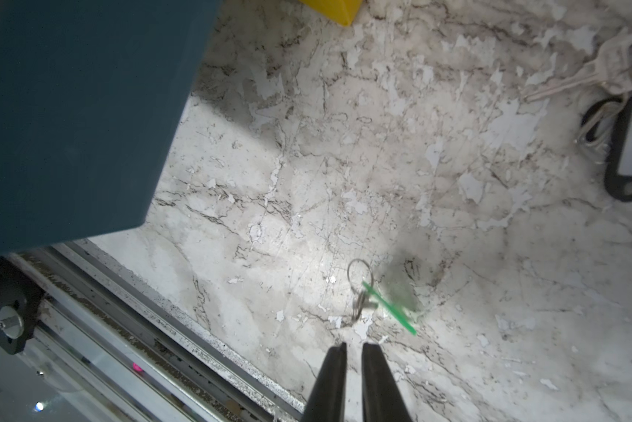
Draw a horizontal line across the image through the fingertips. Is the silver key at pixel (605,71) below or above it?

above

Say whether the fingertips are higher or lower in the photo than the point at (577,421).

higher

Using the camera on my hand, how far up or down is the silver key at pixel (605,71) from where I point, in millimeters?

95 up

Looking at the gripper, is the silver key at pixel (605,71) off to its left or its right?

right

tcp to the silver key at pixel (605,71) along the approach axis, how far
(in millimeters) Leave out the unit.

78

